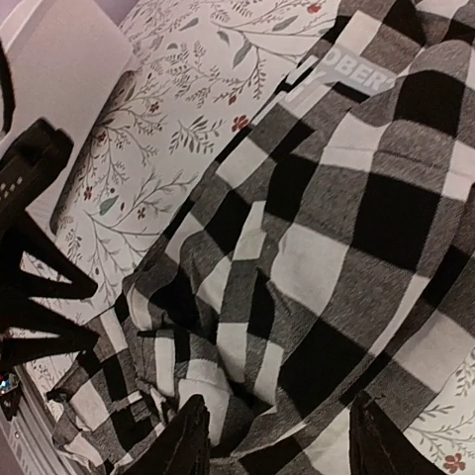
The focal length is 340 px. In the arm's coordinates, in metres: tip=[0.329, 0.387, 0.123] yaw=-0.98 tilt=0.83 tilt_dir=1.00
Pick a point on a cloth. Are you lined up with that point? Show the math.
Cloth: at (308, 281)
Where the gripper would land if it went straight down: (333, 381)
Offset right in the image ≈ -0.013 m
Offset up in the image ≈ 0.051 m
Image right, in the arm's axes = (cos(yaw), sin(yaw)) = (cos(-0.98), sin(-0.98)) = (0.557, -0.830)
Image up, in the arm's axes = (-sin(yaw), cos(yaw)) = (0.830, 0.557)
Move = offset right × image right + offset up × image up = -0.013 × (0.557, -0.830) + 0.051 × (0.830, 0.557) = (0.035, 0.039) m
Goal = tip + move = (0.329, 0.387) + (0.035, 0.039) = (0.364, 0.426) m
Distance to move = √(0.035² + 0.039²) = 0.052 m
Lined up (within 0.02 m)? 0.052 ≥ 0.02, so no
